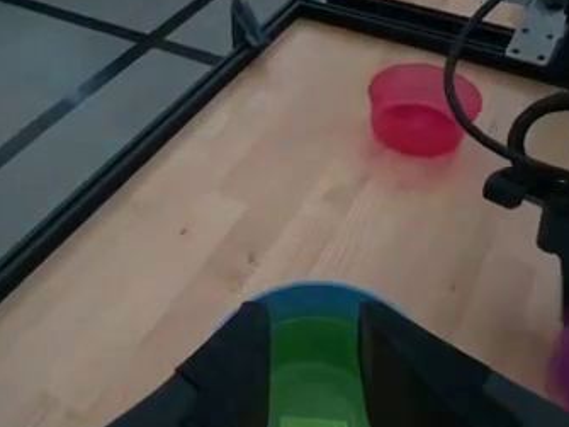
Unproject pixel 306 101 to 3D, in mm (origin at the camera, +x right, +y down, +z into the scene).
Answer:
(25, -132, 654)

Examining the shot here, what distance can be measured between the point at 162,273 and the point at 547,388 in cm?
32.0

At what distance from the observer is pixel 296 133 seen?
61.3 cm

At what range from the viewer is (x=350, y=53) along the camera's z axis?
727mm

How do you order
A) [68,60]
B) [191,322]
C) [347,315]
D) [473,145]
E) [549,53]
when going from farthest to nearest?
[68,60] → [549,53] → [473,145] → [191,322] → [347,315]

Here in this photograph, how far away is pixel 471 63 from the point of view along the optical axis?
71.8cm

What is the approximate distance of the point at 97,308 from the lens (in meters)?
0.45

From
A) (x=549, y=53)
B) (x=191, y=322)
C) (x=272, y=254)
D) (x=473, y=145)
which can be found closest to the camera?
(x=191, y=322)

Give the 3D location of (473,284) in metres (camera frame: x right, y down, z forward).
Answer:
(0.162, 0.062, 0.477)

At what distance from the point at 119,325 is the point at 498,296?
0.32 meters

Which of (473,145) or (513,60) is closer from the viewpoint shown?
(473,145)

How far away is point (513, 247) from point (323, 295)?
235 mm

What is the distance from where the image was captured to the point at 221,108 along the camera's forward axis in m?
0.64

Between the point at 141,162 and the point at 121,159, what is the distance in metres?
0.02

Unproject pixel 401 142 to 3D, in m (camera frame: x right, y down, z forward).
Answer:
(0.124, -0.076, 0.594)

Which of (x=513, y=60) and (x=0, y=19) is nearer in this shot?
(x=513, y=60)

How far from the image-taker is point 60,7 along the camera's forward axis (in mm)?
2217

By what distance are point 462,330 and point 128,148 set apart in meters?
0.36

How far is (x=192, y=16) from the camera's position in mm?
2199

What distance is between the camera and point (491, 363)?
0.42m

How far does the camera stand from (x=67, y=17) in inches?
85.42

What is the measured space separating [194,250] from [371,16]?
0.45 meters
